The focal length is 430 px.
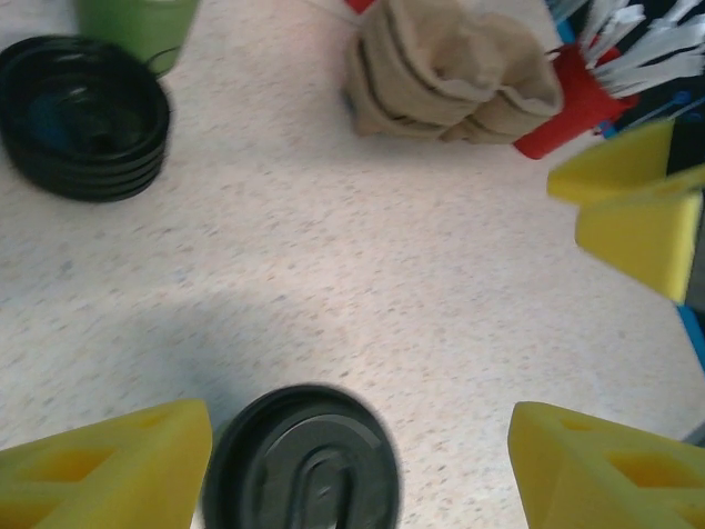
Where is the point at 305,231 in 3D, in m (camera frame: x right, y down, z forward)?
(-0.037, -0.026, 0.347)

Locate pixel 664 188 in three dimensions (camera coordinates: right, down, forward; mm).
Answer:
(103, -25, 141)

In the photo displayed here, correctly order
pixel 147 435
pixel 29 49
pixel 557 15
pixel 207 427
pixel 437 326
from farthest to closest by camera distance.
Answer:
1. pixel 557 15
2. pixel 437 326
3. pixel 29 49
4. pixel 207 427
5. pixel 147 435

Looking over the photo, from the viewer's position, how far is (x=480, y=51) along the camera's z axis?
0.370 m

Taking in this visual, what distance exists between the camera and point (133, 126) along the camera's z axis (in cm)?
26.6

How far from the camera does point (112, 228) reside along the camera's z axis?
277 millimetres

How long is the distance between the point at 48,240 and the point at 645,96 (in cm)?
79.8

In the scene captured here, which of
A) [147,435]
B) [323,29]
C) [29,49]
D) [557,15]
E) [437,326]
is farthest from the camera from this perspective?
[557,15]

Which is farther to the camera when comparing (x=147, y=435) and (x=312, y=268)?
(x=312, y=268)

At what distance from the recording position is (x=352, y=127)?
40.8 centimetres

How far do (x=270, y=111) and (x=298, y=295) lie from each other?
0.161 metres

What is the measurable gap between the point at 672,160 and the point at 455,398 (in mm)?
237

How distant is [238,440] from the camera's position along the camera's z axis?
16.6 cm

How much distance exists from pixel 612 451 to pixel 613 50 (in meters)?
0.534

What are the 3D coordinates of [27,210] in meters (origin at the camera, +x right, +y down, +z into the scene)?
(-0.195, -0.032, 0.256)

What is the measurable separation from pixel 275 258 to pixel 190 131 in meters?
0.115

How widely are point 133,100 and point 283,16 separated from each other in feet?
0.686

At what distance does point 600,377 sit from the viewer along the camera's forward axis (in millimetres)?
472

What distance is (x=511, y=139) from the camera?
1.441ft

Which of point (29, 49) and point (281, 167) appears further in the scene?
point (281, 167)

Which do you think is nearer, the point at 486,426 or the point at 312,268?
the point at 312,268

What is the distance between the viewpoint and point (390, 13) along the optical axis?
1.072 feet

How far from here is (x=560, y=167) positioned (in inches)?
9.05
